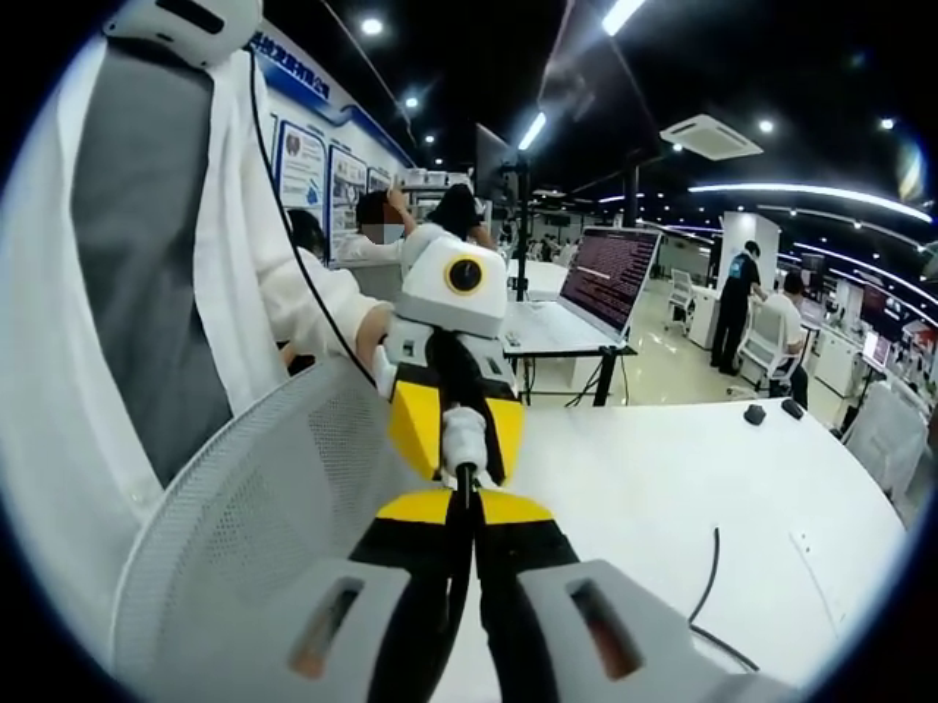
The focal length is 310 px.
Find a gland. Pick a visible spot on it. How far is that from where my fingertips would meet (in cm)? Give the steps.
Where the fingertips would meet: pixel (478, 496), depth ≈ 12.5 cm
Gland: pixel (465, 431), depth ≈ 13.4 cm
Ahead = object depth − fingertip depth = 13.4 − 12.5 = 0.9 cm
Right of the fingertips ≈ -0.6 cm
Down from the fingertips ≈ -2.8 cm
Distance = √(ahead² + right² + down²) = √(0.9² + (-0.6)² + (-2.8)²) = 3.0 cm
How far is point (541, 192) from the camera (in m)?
4.508
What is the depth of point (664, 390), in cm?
219.1
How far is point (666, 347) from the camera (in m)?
3.103
